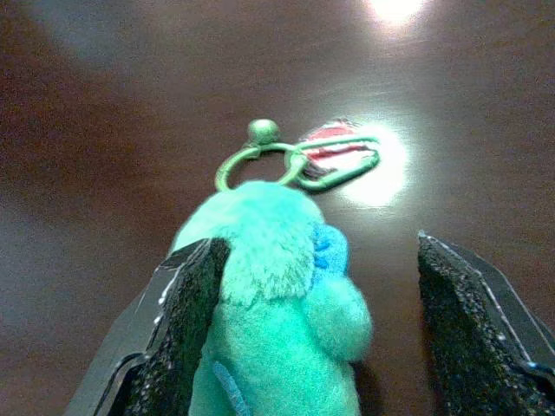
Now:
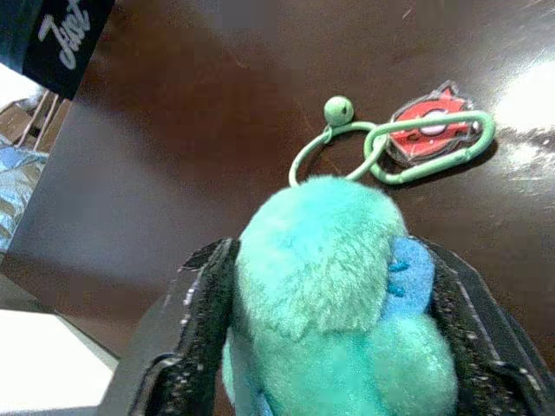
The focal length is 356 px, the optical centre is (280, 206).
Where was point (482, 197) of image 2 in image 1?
hidden
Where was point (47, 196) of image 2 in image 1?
out of view
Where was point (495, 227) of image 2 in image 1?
hidden
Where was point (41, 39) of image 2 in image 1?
out of view
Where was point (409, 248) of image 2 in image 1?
moved
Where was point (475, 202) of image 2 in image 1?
hidden
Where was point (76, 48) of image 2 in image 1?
out of view
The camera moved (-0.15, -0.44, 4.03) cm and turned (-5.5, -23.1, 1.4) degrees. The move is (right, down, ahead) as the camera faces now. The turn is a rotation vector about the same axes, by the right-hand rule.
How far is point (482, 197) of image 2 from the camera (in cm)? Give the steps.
Match in image 1: hidden, so can't triangulate
Depth by eye ≈ 10.8 cm
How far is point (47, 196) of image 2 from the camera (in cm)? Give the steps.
Match in image 1: out of view, so can't triangulate
Depth by eye ≈ 40.2 cm
